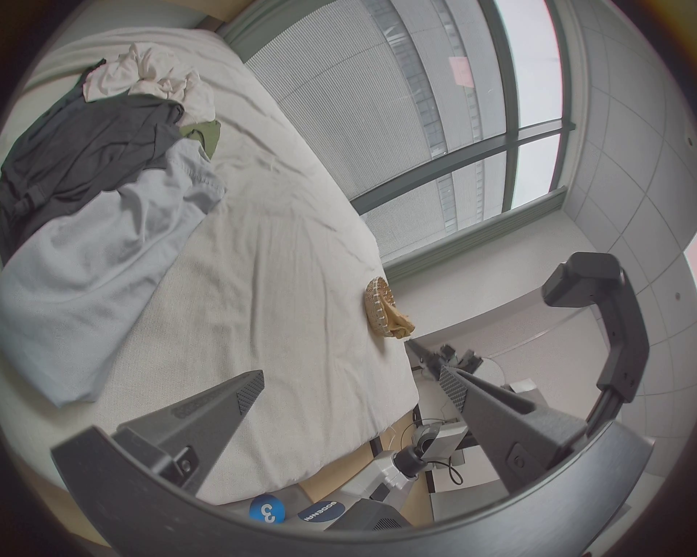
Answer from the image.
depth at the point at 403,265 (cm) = 206.6
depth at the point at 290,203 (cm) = 52.3
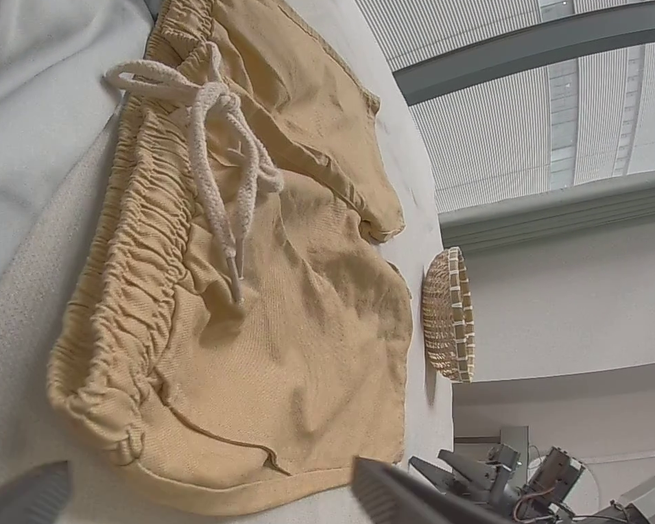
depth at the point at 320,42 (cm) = 42.9
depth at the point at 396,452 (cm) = 41.5
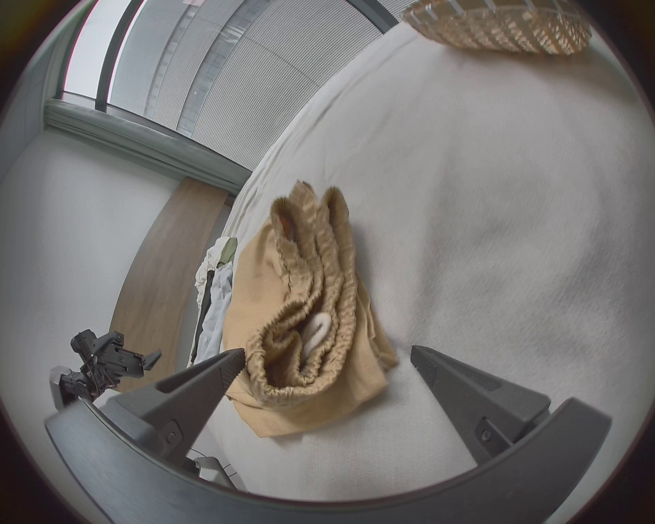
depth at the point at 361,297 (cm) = 11.4
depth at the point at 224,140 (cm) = 102.2
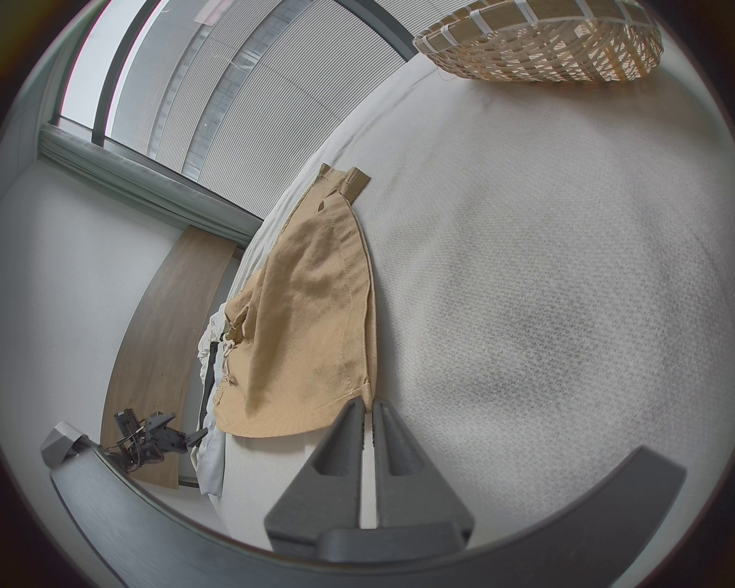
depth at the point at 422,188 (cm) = 14.6
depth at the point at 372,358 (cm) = 10.3
